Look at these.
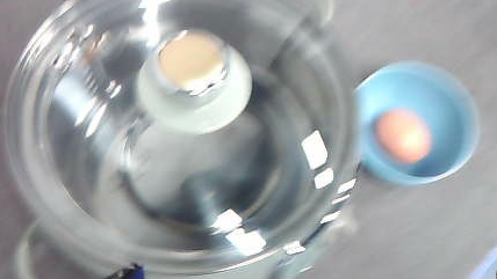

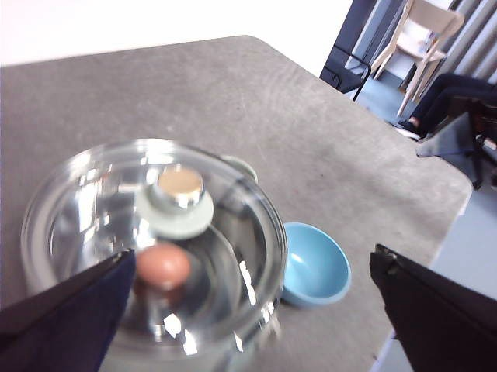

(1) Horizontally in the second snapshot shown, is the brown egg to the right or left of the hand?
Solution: left
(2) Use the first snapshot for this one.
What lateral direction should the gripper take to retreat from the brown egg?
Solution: left
